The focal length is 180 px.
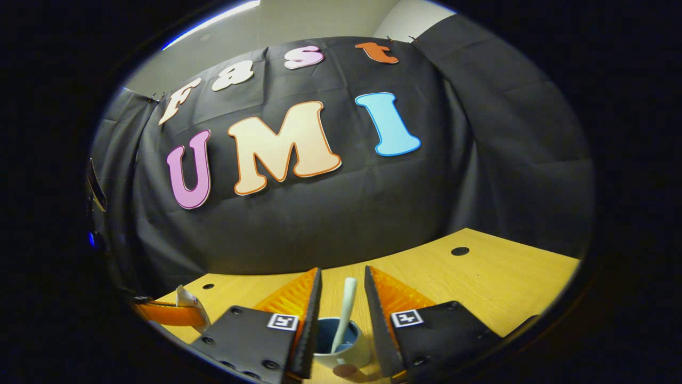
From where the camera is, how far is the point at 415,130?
53.2 cm

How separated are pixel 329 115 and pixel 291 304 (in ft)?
1.936

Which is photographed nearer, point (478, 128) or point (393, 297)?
point (393, 297)

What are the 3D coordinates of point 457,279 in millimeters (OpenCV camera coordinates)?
(241, 194, 253)

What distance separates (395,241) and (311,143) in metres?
0.463

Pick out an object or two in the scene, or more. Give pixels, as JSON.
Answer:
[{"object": "toothpaste", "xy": [187, 299]}, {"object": "toothbrush", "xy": [346, 307]}, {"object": "cup", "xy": [343, 344]}]

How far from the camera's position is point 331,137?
0.524 meters

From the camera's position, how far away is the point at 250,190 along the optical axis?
0.507 metres

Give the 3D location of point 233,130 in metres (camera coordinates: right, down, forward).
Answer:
(-0.399, -0.274, 0.493)

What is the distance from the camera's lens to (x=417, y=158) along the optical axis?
1.746 ft

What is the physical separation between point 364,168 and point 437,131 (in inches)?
13.67

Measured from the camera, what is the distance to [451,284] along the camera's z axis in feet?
0.804

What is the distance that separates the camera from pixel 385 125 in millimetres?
530

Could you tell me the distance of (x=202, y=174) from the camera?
1.560 feet

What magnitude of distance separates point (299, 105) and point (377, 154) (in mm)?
341

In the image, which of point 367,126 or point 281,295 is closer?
point 281,295

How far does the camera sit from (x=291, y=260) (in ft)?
1.750
